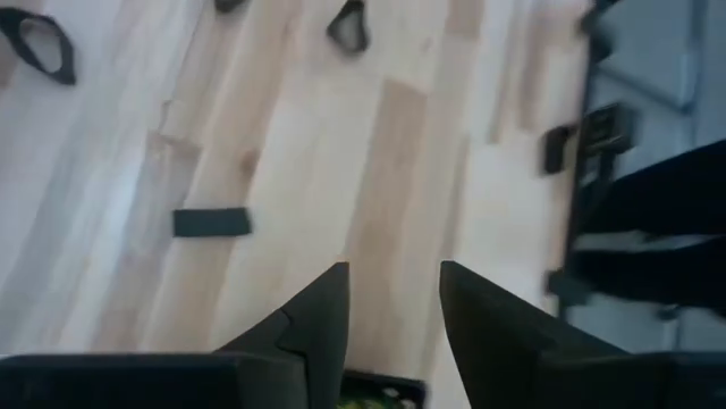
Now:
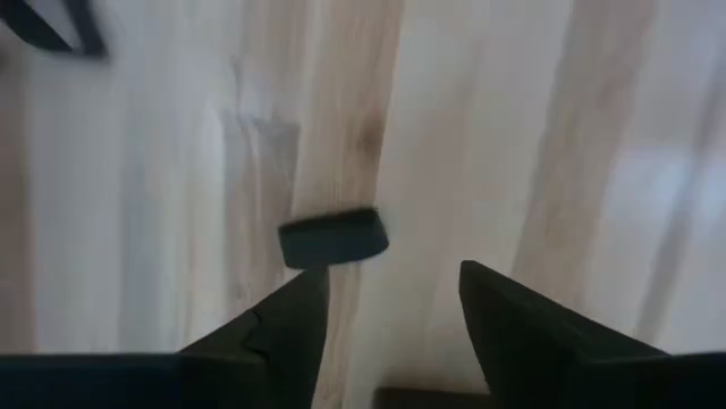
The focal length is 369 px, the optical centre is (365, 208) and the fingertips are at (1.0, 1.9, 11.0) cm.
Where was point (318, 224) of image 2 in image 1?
[204, 211]
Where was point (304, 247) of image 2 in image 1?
[192, 224]
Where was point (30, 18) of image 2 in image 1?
[22, 46]
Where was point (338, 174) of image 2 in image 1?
[223, 183]
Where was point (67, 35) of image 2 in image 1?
[52, 64]
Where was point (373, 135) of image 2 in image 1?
[250, 164]
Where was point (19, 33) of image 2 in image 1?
[17, 51]
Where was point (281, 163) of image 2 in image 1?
[184, 170]
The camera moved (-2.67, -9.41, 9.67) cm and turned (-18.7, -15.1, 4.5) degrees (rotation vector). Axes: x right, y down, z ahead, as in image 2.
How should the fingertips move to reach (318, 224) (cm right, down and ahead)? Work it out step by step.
Same point in image 1: (204, 211)
Lens distortion: small
Corrected for the turn = (204, 211) rotated by (18.7, 15.1, -4.5) degrees = (302, 99)
Shift in y = 99 - 224 = -125 px
Pixels from centre = 99 - 208 = -109 px
Depth = (focal length · move down - pixels from centre · move ahead) / shift = (369 · (-9.41) - (-109) · 9.67) / (-125) = (-3472.29 - (-1054.03)) / (-125) = -2418.26 / (-125) = 19.3 cm
Right of the camera = (x - centre x) · depth / focal length = (318 - 365) · 19.3 / 369 = -2.5 cm
Down from the camera = (y - centre y) · depth / focal length = (224 - 208) · 19.3 / 369 = 0.8 cm
From the fingertips = (right, down, depth) - fingertips = (-2.5, 0.8, 19.3) - (1.0, 1.9, 11.0) = (-3.5, -1.1, 8.3) cm
Between the fingers? no
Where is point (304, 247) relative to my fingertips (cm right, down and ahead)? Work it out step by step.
Same point in image 1: (192, 224)
Lens distortion: small
Corrected for the turn = (192, 224) rotated by (18.7, 15.1, -4.5) degrees = (294, 113)
Shift in y = 113 - 247 = -134 px
Pixels from centre = 113 - 208 = -95 px
Depth = (focal length · move down - pixels from centre · move ahead) / shift = (369 · (-9.41) - (-95) · 9.67) / (-134) = (-3472.29 - (-918.65)) / (-134) = -2553.64 / (-134) = 19.1 cm
Right of the camera = (x - centre x) · depth / focal length = (304 - 365) · 19.1 / 369 = -3.2 cm
Down from the camera = (y - centre y) · depth / focal length = (247 - 208) · 19.1 / 369 = 2.0 cm
From the fingertips = (right, down, depth) - fingertips = (-3.2, 2.0, 19.1) - (1.0, 1.9, 11.0) = (-4.2, 0.1, 8.1) cm
Between the fingers? no
